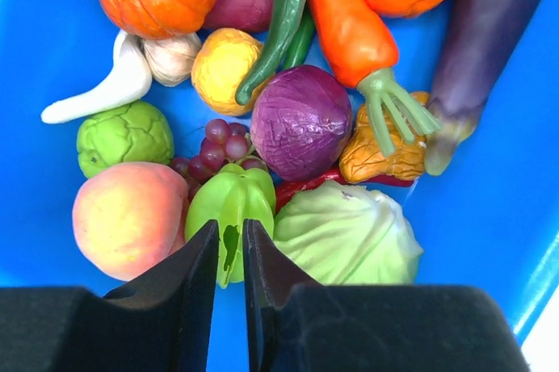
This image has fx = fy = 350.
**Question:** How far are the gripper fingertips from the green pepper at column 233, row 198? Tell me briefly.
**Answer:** About 5 cm from the green pepper at column 233, row 198.

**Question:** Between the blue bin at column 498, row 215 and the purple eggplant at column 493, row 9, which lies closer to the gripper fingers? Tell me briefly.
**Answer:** That would be the blue bin.

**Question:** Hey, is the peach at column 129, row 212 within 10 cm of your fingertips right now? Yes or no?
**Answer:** yes

